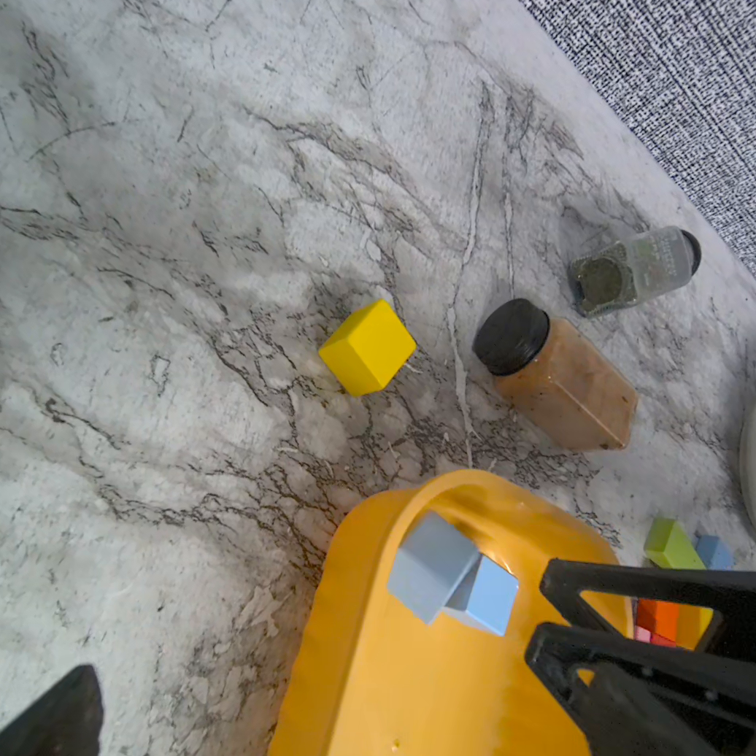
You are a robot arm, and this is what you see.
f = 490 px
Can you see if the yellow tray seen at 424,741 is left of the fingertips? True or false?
false
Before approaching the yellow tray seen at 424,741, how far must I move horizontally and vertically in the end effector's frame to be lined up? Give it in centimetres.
right by 5 cm; down by 17 cm
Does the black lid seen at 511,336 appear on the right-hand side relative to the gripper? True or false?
true
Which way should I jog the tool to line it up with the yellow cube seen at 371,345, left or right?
right
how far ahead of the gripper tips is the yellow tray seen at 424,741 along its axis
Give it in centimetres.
9 cm
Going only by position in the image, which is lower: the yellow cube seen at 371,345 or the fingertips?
the fingertips
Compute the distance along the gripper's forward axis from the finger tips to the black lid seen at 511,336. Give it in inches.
8 in
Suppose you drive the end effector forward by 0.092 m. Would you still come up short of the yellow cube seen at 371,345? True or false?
true
